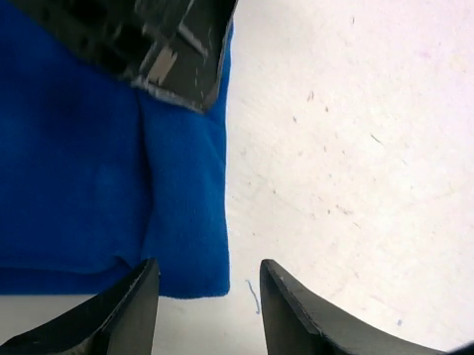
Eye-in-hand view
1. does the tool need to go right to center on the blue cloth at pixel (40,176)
no
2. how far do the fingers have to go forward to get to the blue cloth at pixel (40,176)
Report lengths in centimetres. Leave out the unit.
5.0
